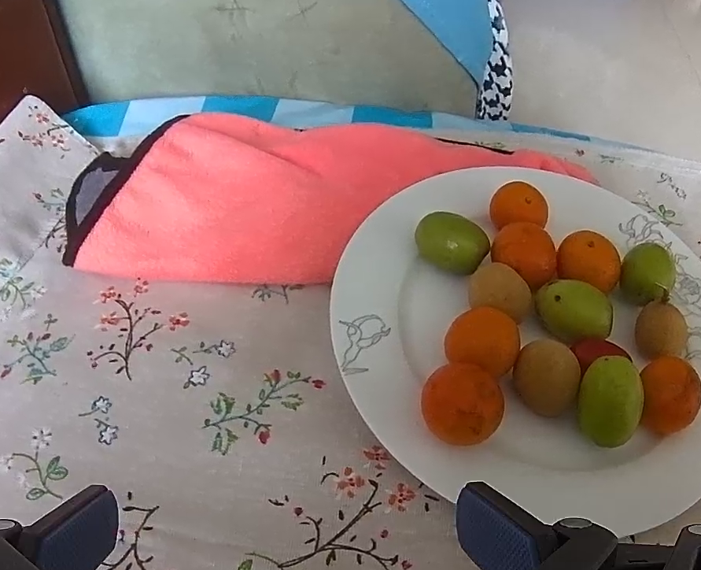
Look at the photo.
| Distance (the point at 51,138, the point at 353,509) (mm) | 317 |
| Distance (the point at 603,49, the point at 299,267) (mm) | 1208 |
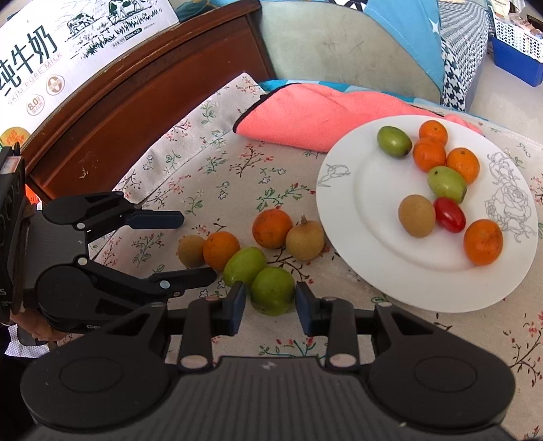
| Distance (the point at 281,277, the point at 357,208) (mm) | 84 |
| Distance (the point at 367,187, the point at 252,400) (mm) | 194 |
